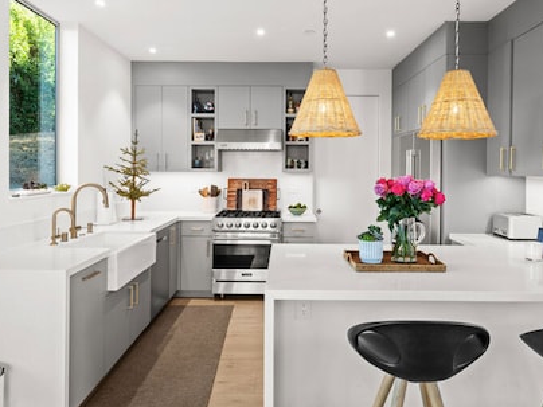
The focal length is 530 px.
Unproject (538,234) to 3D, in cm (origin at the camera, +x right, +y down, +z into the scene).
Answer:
(178, 21, 360)

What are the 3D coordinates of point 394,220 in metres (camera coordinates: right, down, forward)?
(0.59, 0.09, 2.60)

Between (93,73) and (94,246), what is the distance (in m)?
1.83

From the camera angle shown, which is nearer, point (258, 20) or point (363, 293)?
point (363, 293)

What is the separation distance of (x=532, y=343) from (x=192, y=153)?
4458 millimetres

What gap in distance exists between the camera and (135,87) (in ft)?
19.1

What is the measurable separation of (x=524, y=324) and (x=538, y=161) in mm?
1322

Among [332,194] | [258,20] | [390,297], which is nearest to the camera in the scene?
[390,297]

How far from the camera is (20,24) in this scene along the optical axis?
149 inches

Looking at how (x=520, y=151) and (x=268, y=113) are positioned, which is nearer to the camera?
(x=520, y=151)

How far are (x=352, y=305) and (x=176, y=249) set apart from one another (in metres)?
3.14

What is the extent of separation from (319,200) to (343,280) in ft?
12.8

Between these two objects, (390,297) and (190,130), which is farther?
(190,130)

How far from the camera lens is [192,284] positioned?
18.2 ft

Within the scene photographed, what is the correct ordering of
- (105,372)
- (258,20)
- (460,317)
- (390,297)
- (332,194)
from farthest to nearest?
(332,194) > (258,20) > (105,372) > (460,317) > (390,297)

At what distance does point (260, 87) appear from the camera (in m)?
5.83

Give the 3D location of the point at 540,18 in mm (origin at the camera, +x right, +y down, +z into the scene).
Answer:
(1707, -1176, 3442)

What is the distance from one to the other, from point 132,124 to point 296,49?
1.98 m

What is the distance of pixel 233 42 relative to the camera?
498 cm

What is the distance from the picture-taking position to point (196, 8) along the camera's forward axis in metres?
4.01

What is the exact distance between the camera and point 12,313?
2.59 metres

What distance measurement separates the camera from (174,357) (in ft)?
12.6

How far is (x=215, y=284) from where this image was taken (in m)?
5.45
